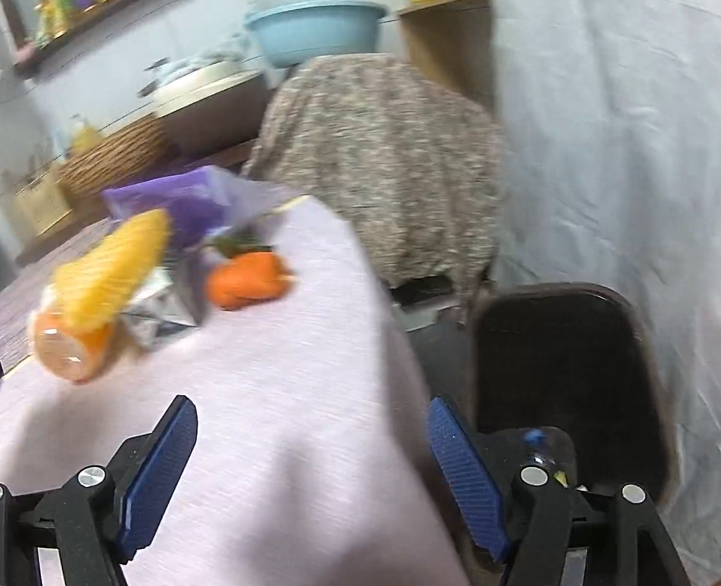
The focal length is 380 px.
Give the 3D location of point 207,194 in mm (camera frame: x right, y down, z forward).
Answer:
(-112, -75, 262)

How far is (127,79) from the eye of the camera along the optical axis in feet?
3.020

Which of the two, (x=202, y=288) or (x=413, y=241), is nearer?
(x=202, y=288)

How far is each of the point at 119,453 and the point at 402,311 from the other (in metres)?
1.071

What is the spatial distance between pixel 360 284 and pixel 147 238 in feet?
0.489

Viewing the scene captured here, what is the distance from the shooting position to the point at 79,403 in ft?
0.704

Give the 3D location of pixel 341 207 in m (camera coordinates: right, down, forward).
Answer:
(-0.040, -0.192, 0.845)

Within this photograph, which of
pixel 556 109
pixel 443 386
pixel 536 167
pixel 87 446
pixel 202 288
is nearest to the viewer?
pixel 87 446

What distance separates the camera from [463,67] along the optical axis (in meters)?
1.083

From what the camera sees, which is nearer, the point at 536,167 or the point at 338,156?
the point at 536,167

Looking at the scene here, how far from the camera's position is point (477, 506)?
0.076 metres

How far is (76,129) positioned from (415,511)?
139.2 centimetres

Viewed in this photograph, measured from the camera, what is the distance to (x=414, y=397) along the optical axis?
0.193 meters

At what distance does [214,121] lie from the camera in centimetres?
67.3

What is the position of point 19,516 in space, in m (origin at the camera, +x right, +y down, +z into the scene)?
(-0.076, 0.052, 0.049)

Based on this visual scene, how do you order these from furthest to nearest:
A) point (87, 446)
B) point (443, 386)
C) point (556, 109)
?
point (443, 386)
point (556, 109)
point (87, 446)

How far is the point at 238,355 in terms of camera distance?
222mm

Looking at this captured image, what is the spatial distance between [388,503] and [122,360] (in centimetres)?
22.0

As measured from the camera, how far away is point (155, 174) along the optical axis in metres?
0.760

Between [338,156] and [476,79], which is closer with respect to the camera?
[338,156]

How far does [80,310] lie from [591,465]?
0.627 m

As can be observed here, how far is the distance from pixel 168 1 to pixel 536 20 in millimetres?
1060

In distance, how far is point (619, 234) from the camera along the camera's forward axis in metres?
0.400
